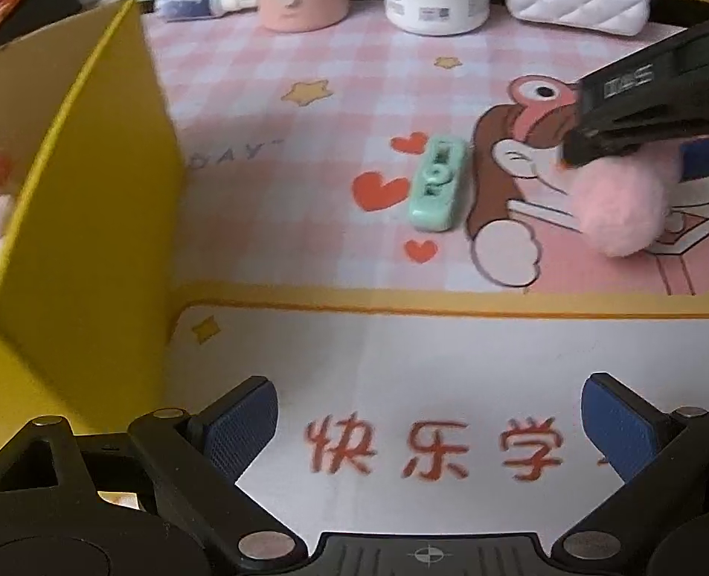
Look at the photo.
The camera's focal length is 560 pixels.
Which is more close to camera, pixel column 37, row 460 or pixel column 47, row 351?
Comparing pixel column 37, row 460 and pixel column 47, row 351, the smaller distance from the camera belongs to pixel column 37, row 460.
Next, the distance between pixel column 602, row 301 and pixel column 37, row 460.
From pixel column 602, row 301 to pixel column 37, row 460 it is 23.3 centimeters.
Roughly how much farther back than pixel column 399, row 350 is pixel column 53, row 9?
Compared with pixel column 399, row 350, pixel column 53, row 9 is farther from the lens by 30.8 centimeters.
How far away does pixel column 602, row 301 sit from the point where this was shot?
The image puts pixel column 602, row 301 at a depth of 24.0 centimeters.
